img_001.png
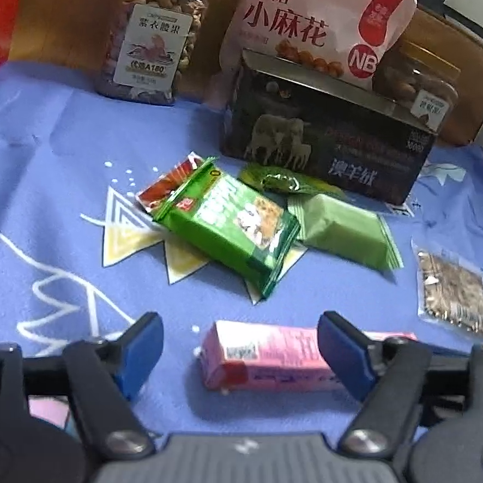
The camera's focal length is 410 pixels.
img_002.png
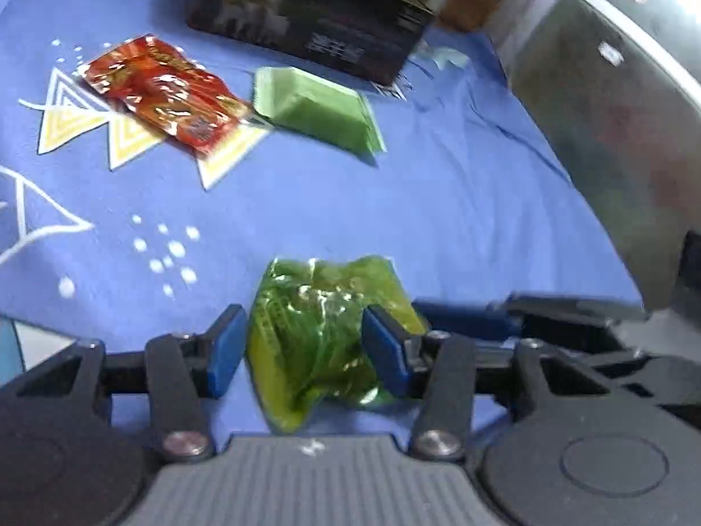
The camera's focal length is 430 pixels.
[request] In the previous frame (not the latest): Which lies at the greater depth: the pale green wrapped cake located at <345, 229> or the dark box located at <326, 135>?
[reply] the dark box
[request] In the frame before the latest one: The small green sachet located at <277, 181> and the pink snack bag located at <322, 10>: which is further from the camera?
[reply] the pink snack bag
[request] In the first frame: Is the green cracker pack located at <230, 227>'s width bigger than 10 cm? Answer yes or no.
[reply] no
